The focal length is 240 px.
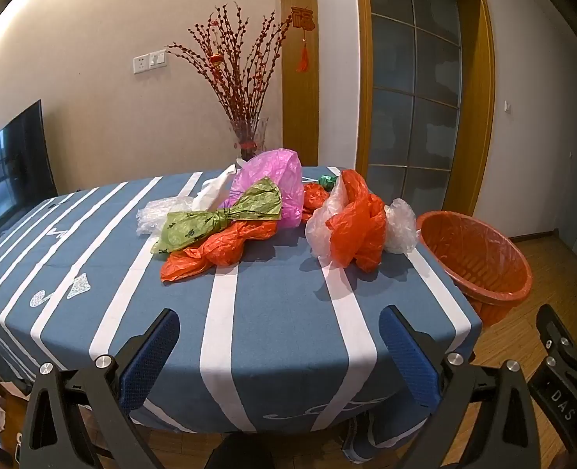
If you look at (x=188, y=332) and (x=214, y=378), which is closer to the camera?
(x=214, y=378)

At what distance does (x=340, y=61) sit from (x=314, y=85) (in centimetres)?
17.8

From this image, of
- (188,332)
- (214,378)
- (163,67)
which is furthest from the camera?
(163,67)

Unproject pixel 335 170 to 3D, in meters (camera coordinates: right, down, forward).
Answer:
(0.135, -0.183, 0.664)

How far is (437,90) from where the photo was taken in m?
1.188

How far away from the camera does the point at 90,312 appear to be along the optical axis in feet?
0.671

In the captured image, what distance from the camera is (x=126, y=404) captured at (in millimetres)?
47

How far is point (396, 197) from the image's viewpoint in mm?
1594

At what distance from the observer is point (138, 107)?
83.2cm

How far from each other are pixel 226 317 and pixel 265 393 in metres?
0.086

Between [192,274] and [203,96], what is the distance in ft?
3.015

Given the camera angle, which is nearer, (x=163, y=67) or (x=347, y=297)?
(x=347, y=297)

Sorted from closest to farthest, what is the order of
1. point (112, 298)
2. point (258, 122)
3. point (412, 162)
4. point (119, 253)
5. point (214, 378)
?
point (214, 378) → point (112, 298) → point (119, 253) → point (258, 122) → point (412, 162)

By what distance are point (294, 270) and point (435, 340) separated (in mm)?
185

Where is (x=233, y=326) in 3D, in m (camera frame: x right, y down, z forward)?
(-0.053, 0.089, 0.216)

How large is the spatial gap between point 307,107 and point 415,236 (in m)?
0.867

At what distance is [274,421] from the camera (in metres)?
0.247

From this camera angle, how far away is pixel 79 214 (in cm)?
43.7

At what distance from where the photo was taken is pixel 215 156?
1.024m

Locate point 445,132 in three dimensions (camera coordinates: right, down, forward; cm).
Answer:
(113.8, -73.7, 135.7)

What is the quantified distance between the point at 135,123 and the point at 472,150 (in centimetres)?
202.3

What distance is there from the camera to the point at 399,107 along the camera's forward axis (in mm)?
1254

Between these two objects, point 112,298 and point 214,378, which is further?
point 112,298
